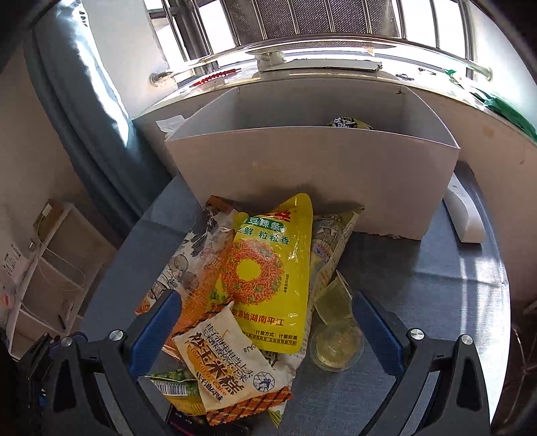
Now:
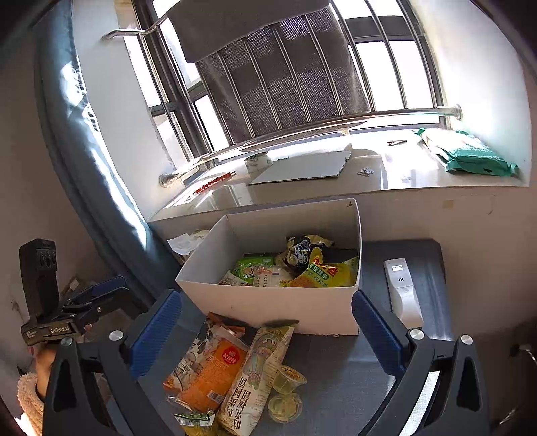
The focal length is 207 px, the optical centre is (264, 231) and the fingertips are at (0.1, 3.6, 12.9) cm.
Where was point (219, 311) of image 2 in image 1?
[228, 192]
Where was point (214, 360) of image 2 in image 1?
[218, 266]
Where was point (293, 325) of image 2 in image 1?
[358, 211]
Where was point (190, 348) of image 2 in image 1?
[180, 248]
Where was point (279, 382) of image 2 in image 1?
[329, 301]
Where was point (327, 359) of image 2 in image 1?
[390, 268]
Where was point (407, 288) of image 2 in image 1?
[465, 196]
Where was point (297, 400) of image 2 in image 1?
[357, 331]
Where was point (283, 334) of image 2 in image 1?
[346, 223]
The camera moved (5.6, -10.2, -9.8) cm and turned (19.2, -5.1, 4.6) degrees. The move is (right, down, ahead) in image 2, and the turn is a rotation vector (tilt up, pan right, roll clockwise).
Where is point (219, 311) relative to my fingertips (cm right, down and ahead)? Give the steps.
Match in image 1: (228, 192)
Lens distortion: too large to triangulate
Depth ≈ 33.1 cm
Right of the camera ≈ -7.7 cm
Down from the camera ≈ 13.6 cm
Offset = (right, down, depth) - fingertips = (-7.7, 13.6, 33.1) - (0.1, 3.6, 12.9) = (-7.8, 10.0, 20.2) cm
Would the fingertips close on that exact spot? no
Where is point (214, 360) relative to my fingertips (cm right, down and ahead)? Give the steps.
Match in image 1: (218, 266)
Lens distortion: too large to triangulate
Depth ≈ 25.7 cm
Right of the camera ≈ -7.4 cm
Down from the camera ≈ 19.0 cm
Offset = (right, down, depth) - fingertips = (-7.4, 19.0, 25.7) - (0.1, 3.6, 12.9) = (-7.5, 15.4, 12.8) cm
Would the fingertips close on that exact spot? no
